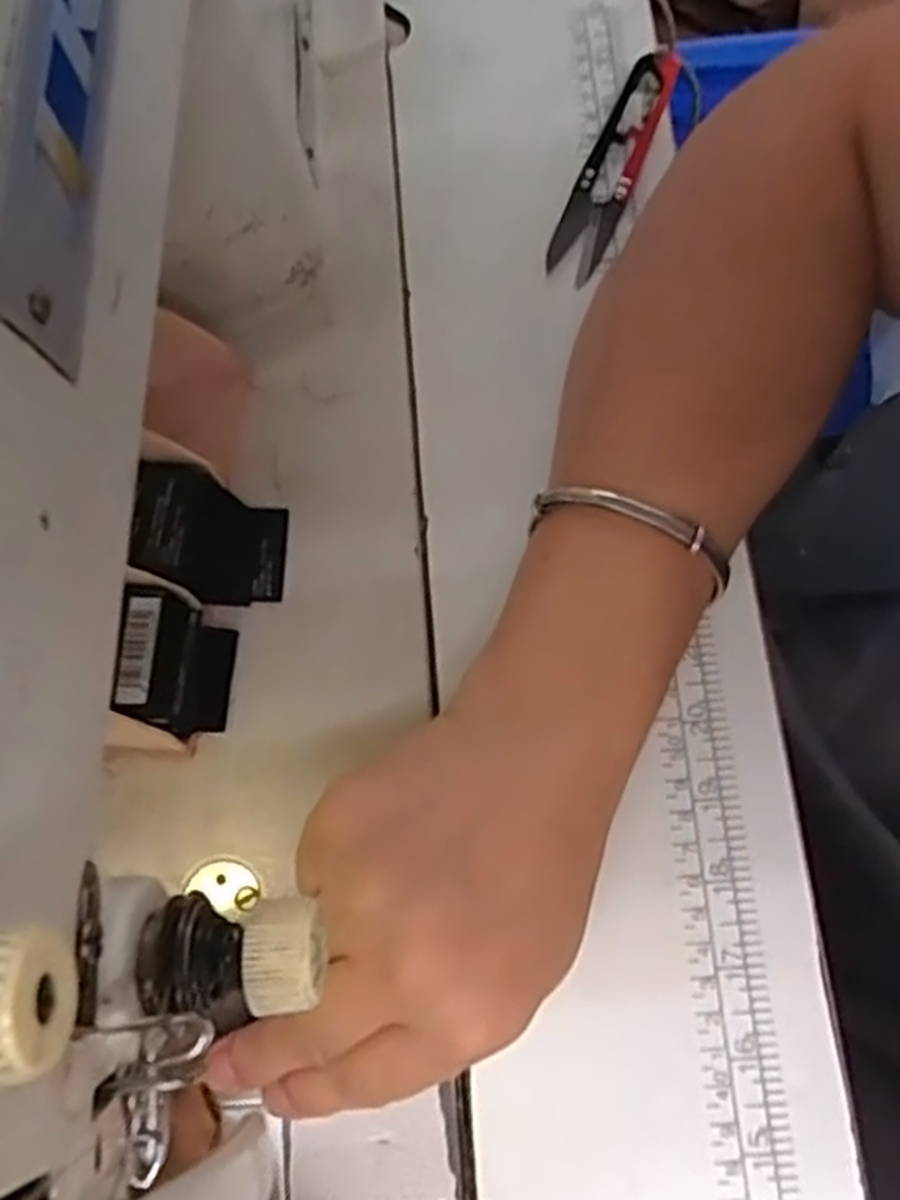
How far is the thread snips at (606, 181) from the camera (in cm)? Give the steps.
Edges: (678, 55), (575, 281)
Real size ≈ 9.8 cm
Size in pixels = √((678 - 575)² + (281 - 55)²) = 248 px
Focal length ≈ 920 px
Distance = focal length · real size / size in pixels = 920 · 9.8 / 248 = 36.4 cm
